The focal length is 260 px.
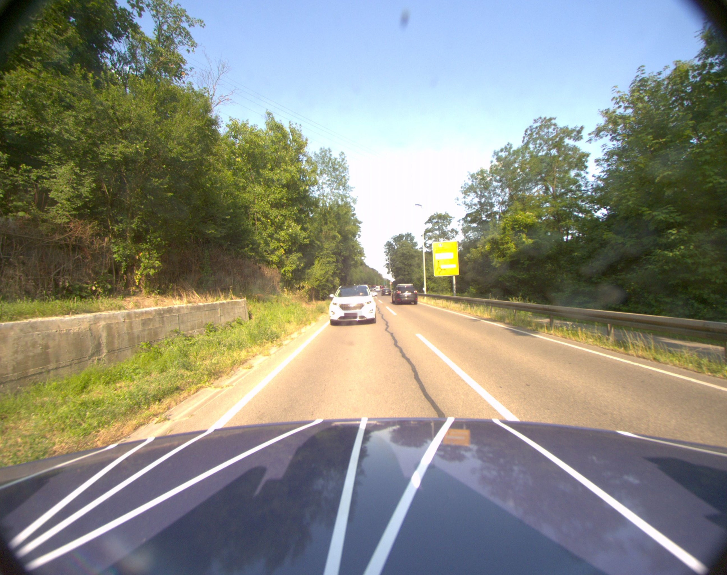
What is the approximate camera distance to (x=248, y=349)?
266 inches

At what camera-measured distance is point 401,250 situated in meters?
69.7

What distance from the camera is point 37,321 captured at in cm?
394

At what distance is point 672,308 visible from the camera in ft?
25.0

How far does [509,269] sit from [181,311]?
59.3ft

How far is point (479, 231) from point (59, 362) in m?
38.1

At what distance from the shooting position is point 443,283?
39.7 meters

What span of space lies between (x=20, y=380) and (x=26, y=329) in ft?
2.55

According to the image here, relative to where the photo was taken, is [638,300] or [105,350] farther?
[638,300]

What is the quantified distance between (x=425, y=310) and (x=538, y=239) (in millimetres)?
7979

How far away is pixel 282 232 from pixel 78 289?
43.6 feet

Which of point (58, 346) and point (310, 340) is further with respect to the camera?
point (310, 340)

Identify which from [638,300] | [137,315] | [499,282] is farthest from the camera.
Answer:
[499,282]

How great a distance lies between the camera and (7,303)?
195 inches

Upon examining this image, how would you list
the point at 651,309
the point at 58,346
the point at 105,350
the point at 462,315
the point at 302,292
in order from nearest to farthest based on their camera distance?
the point at 58,346 → the point at 105,350 → the point at 651,309 → the point at 462,315 → the point at 302,292

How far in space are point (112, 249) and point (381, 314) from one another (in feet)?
38.1

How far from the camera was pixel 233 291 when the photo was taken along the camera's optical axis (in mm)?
11519

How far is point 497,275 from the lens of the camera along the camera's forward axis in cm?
1756

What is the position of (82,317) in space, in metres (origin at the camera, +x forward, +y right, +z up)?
(4.59, -5.08, -0.49)

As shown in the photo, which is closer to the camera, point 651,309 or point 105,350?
point 105,350

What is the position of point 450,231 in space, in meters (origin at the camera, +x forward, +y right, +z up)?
(49.34, 16.61, 11.34)

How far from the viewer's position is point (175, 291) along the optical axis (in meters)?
8.49

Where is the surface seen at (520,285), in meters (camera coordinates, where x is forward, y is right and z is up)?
(16.85, 10.28, 0.29)
